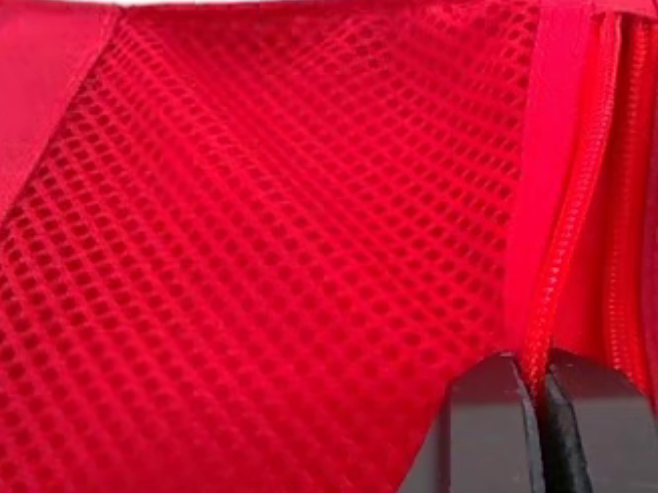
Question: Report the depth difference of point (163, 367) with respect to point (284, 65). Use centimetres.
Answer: -3.9

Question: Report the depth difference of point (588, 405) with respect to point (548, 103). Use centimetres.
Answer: -5.9

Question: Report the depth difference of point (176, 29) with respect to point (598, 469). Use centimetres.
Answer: 11.7

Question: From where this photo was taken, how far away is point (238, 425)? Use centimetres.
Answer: 11.8

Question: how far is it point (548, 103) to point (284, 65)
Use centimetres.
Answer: 6.0

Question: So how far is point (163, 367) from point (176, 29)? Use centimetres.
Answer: 8.4

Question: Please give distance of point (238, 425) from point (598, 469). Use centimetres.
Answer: 6.5

